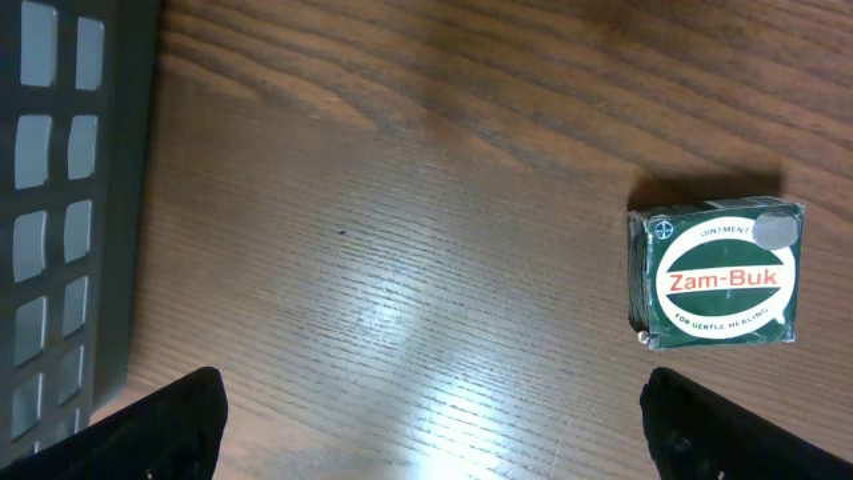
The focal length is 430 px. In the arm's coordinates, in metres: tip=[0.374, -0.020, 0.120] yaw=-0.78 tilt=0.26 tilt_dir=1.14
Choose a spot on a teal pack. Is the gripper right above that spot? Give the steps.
Teal pack: at (715, 248)
Where the gripper would land: (450, 255)
Offset right in the image ≈ 0.115 m
Offset up in the image ≈ 0.014 m
Image right, in the arm's axes = (cos(yaw), sin(yaw)) = (cos(-0.78), sin(-0.78)) = (0.711, -0.703)
Image up, in the arm's axes = (-sin(yaw), cos(yaw)) = (0.703, 0.711)
Move = offset right × image right + offset up × image up = 0.115 × (0.711, -0.703) + 0.014 × (0.703, 0.711) = (0.092, -0.071) m
New position = tip + move = (0.374, -0.020) + (0.092, -0.071) = (0.466, -0.091) m
Distance to move = √(0.092² + (-0.071)²) = 0.116 m
Lined up (within 0.02 m)? 0.116 ≥ 0.02, so no
